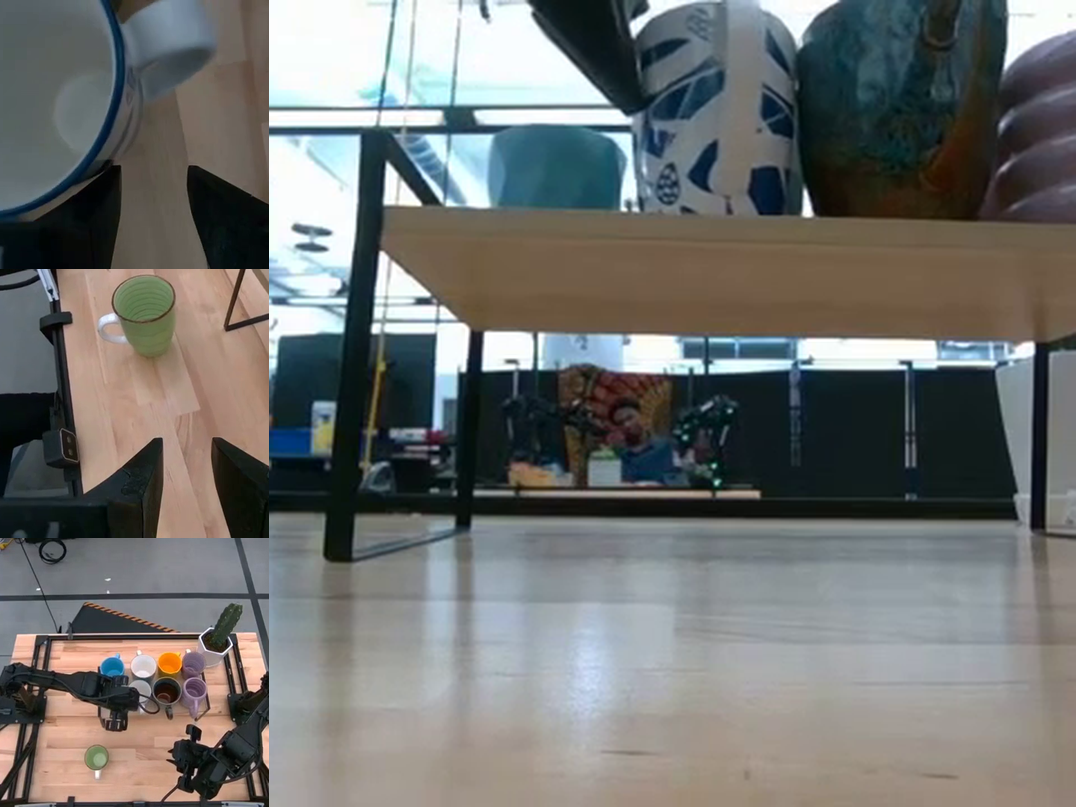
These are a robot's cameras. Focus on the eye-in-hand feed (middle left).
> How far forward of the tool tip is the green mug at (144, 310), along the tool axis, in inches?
12.4
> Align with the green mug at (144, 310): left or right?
left
